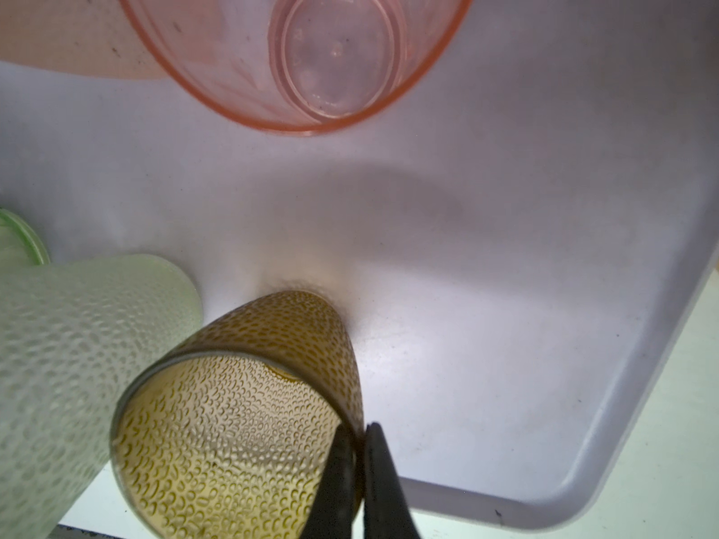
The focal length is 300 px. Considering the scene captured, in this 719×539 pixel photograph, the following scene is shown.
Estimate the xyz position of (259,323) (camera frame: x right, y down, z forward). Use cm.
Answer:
(-3.0, 1.5, 9.1)

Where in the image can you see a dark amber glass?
(232, 419)

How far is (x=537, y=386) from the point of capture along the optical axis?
0.16m

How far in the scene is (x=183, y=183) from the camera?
140mm

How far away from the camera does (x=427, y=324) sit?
6.08 inches

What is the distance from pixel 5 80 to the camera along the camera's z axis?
0.13 meters

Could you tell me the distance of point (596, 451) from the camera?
0.17m

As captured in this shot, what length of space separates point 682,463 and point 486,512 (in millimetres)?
113

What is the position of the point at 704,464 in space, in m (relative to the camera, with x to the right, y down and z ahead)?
(0.194, 0.102, 0.172)

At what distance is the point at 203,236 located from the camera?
0.15 metres

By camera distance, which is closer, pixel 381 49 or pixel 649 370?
pixel 381 49

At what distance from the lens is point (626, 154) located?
128mm

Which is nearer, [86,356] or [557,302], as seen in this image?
[86,356]

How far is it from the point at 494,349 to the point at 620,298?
0.06 m

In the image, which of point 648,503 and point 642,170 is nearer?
point 642,170

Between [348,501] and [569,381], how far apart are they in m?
0.14

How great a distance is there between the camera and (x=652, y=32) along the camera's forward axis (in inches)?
4.58
